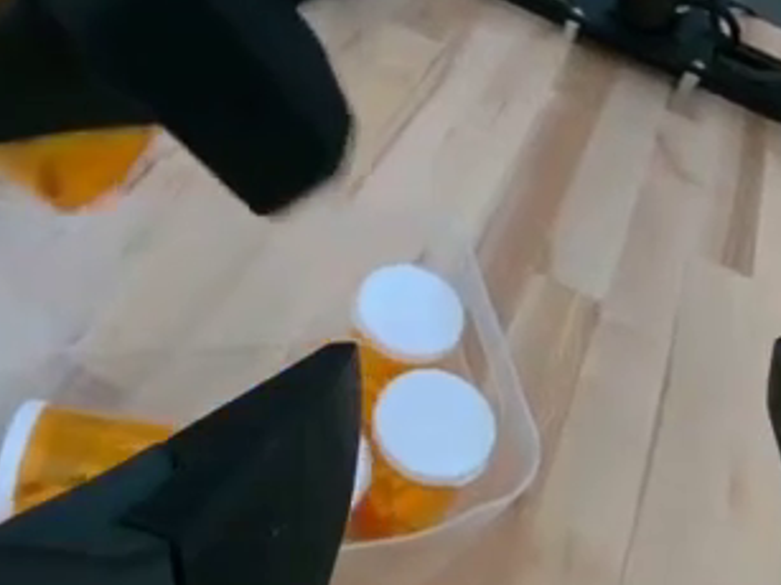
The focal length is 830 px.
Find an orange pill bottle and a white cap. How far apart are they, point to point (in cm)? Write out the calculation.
Orange pill bottle: pixel (67, 443), depth ≈ 27.7 cm
White cap: pixel (433, 415), depth ≈ 30.1 cm
Offset across the image ≈ 12.2 cm
Depth offset = 30.1 - 27.7 = 2.4 cm
Distance = √(offset across the image² + depth offset²) = √(12.2² + 2.4²) = 12.4 cm
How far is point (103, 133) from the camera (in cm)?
20.6
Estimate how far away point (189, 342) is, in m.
0.37
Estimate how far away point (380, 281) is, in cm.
33.9
